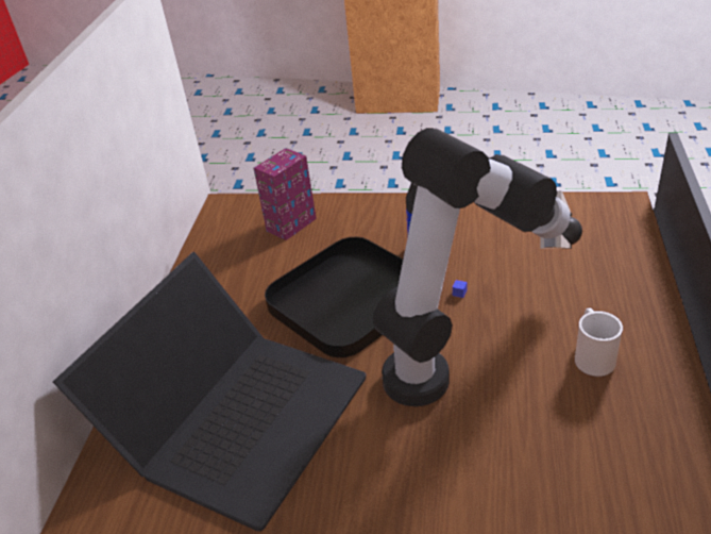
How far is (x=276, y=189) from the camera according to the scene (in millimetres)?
1616

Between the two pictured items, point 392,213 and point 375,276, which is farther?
point 392,213

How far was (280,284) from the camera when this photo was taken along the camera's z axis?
155.8 centimetres

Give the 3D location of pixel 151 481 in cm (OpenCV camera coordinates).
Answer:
(-33.0, 34.7, 121.7)

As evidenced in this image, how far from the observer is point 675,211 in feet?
5.155

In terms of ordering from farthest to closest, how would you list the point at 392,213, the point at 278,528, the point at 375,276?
1. the point at 392,213
2. the point at 375,276
3. the point at 278,528

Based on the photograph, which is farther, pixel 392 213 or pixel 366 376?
pixel 392 213

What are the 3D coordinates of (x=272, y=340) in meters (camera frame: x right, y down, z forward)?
(-0.161, 0.144, 1.453)

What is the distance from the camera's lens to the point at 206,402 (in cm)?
133.0

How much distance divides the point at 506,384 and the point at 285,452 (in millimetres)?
403

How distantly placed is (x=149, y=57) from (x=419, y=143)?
2.384ft

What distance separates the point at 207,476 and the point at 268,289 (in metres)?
0.438

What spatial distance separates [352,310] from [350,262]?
0.506 feet

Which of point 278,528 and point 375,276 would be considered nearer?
point 278,528

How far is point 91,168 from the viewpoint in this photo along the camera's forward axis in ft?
4.327

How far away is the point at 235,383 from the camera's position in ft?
4.460

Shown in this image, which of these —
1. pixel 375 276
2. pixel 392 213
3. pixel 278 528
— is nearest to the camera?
pixel 278 528

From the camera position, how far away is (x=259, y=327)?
148.7 cm

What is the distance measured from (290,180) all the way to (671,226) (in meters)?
0.840

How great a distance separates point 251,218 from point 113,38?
536 millimetres

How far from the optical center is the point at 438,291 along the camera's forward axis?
1.189 m

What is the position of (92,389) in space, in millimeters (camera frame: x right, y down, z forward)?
(-416, 195, 1196)

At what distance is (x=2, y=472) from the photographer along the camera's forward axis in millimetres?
1079
